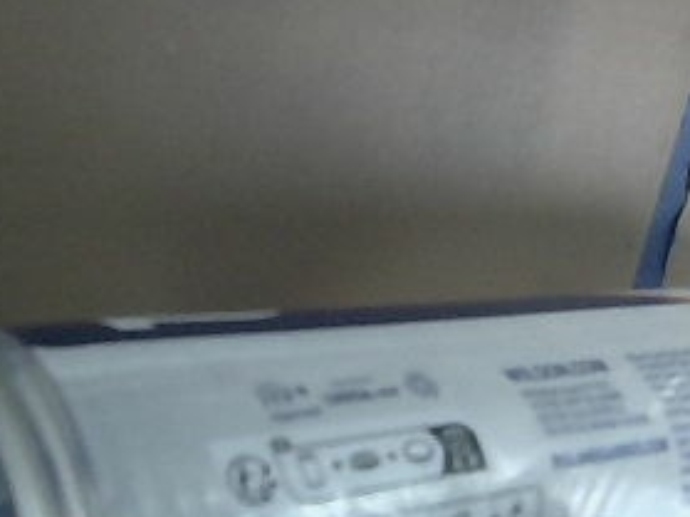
From the camera's viewpoint, the farther of the spot at pixel (95, 416) and the spot at pixel (243, 18) is the spot at pixel (243, 18).
The 3D distance between the spot at pixel (95, 416) and the spot at pixel (243, 18) comes to 7.9 centimetres.
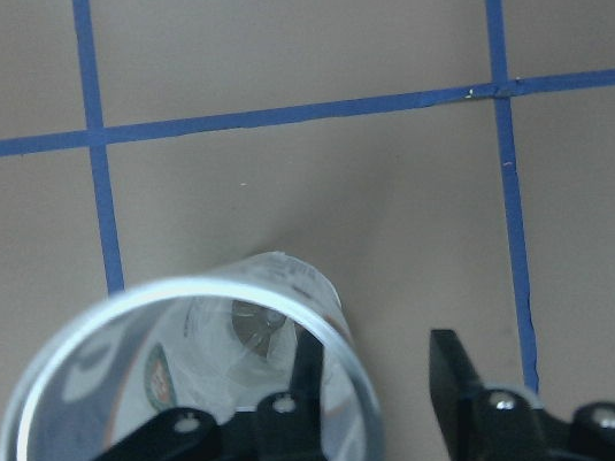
The 3D distance between the spot at pixel (327, 104) and the spot at pixel (270, 436) comes to 24.3 centimetres.
